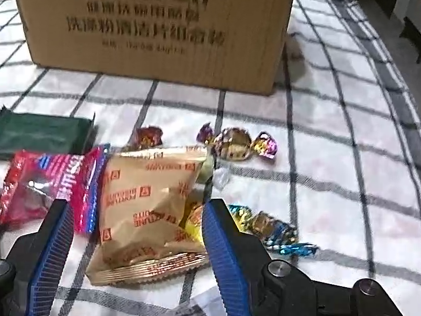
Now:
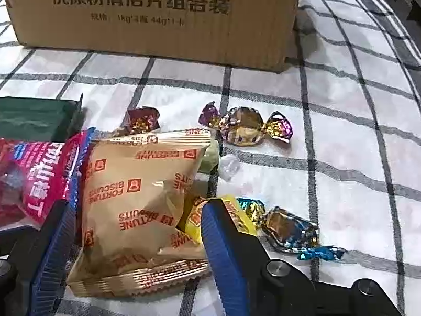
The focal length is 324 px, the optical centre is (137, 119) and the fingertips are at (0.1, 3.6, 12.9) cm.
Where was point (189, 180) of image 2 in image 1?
[189, 188]
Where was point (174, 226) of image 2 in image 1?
[177, 224]
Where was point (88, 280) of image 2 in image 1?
[104, 270]
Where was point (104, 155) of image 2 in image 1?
[119, 166]
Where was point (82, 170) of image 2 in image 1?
[100, 178]
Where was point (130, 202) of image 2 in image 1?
[142, 205]
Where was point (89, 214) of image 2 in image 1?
[106, 215]
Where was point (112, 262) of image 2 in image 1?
[125, 255]
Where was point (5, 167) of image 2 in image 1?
[31, 176]
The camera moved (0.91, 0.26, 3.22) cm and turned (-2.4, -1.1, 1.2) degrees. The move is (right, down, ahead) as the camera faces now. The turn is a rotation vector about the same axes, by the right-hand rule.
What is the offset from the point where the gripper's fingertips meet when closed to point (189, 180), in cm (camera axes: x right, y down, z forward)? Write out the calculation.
Same point in image 1: (189, 188)
Lens distortion: small
Corrected for the turn = (189, 188) rotated by (2.4, 1.1, -1.2) degrees = (196, 173)
Disparity in x = 196 - 189 = 7 px, too small to triangulate
Depth by eye ≈ 13.9 cm
Right of the camera = (x - centre x) * depth / focal length = (189 - 137) * 13.9 / 324 = 2.2 cm
Down from the camera = (y - centre y) * depth / focal length = (180 - 119) * 13.9 / 324 = 2.6 cm
Offset = (right, down, depth) - fingertips = (2.2, 2.6, 13.9) - (0.1, 3.6, 12.9) = (2.1, -1.0, 1.0) cm
Between the fingers? maybe
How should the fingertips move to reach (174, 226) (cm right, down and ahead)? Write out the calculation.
Same point in image 1: (177, 224)
Lens distortion: small
Corrected for the turn = (177, 224) rotated by (2.4, 1.1, -1.2) degrees = (185, 209)
Disparity in y = 209 - 226 = -17 px
Pixels from centre = 209 - 119 = 90 px
Depth = (focal length * move down - pixels from centre * move ahead) / disparity = (324 * 0.26 - 90 * 3.22) / (-17) = (84.24 - 289.8) / (-17) = -205.56 / (-17) = 12.1 cm
Right of the camera ≈ 1.4 cm
Down from the camera ≈ 4.2 cm
Offset = (right, down, depth) - fingertips = (1.4, 4.2, 12.1) - (0.1, 3.6, 12.9) = (1.3, 0.6, -0.8) cm
Between the fingers? yes
